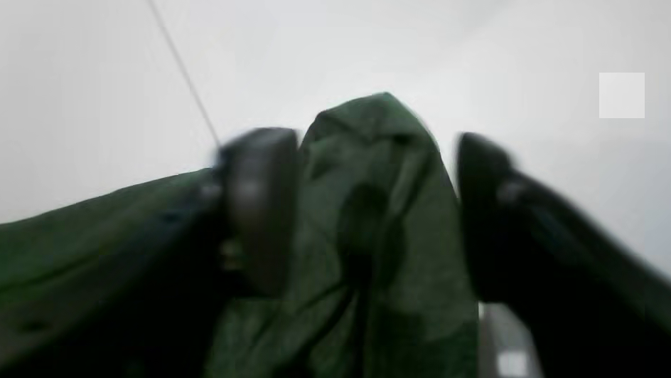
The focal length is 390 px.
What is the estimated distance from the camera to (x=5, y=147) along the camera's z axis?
0.914ft

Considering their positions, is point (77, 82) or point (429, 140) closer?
point (429, 140)

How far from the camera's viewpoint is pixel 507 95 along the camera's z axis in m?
0.192

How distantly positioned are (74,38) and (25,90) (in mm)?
48

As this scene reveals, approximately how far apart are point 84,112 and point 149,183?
7.0 cm

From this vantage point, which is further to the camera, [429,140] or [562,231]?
[429,140]

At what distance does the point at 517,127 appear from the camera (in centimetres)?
18.9

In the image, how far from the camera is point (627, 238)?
0.170 m

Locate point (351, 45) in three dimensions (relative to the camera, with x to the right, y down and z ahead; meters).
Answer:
(0.010, -0.080, 0.219)

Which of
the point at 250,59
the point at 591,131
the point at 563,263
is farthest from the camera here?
the point at 250,59

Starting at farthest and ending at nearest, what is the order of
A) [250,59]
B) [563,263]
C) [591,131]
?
1. [250,59]
2. [591,131]
3. [563,263]

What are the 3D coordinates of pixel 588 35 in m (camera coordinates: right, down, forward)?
(0.127, -0.077, 0.185)

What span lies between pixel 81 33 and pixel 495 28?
260 mm

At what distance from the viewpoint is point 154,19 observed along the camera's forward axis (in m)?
0.257

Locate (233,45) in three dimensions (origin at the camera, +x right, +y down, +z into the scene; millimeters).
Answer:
(-60, -85, 239)

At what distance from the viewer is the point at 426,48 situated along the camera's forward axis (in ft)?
0.678

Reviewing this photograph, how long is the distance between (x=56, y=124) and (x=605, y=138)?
324 mm

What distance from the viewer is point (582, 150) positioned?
0.180 m

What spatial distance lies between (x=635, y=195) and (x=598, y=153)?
0.026m

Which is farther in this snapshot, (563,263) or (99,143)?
(99,143)

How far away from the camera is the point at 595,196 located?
6.93 inches

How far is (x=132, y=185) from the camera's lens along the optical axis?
0.248 meters

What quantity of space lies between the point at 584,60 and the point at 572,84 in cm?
1.4
